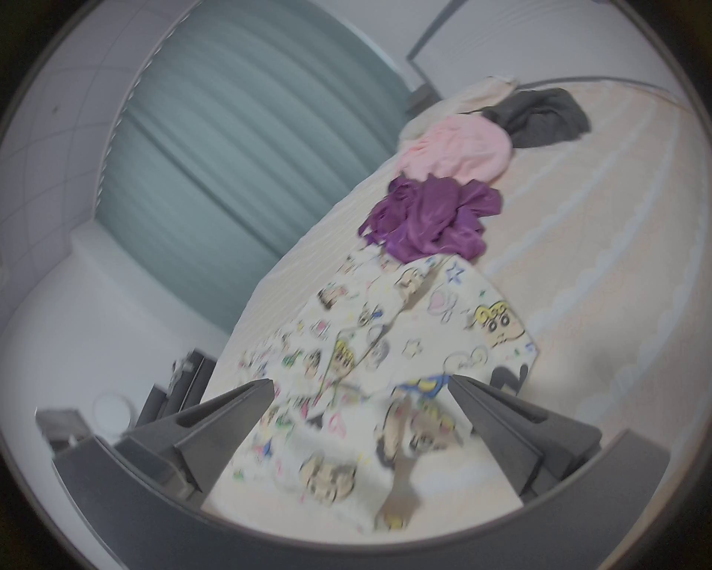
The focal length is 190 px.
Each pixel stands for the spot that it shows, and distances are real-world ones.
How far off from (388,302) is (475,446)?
17.5cm

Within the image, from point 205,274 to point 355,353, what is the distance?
2.119 metres

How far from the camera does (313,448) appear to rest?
17.4cm

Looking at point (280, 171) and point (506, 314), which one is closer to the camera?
point (506, 314)

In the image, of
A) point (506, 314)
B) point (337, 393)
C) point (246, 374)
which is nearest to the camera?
point (506, 314)

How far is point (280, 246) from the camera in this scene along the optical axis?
1.627 metres

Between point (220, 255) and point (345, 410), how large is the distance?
6.418 feet

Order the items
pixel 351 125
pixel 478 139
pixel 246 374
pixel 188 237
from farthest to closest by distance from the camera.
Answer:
pixel 188 237 > pixel 351 125 > pixel 246 374 > pixel 478 139

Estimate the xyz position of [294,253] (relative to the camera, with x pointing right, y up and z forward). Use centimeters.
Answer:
(-36.2, 18.9, 111.1)

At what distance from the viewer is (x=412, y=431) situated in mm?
118

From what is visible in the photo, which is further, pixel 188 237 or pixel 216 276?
pixel 216 276

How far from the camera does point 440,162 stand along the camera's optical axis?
27.7cm

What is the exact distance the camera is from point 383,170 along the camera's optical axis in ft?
2.883

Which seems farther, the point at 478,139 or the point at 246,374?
the point at 246,374

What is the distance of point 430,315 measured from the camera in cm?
19.7

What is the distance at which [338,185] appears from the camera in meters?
1.382

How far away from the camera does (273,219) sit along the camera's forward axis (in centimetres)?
150.0

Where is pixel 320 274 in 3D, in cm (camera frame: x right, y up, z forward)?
(-9.8, 3.2, 53.5)

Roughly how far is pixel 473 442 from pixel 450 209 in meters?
0.237

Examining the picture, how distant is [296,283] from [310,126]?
49.01 inches

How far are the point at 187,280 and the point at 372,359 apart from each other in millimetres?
2378

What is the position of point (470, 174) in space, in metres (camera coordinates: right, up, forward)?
(0.184, 0.178, 0.255)

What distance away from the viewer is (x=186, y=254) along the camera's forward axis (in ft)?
5.012
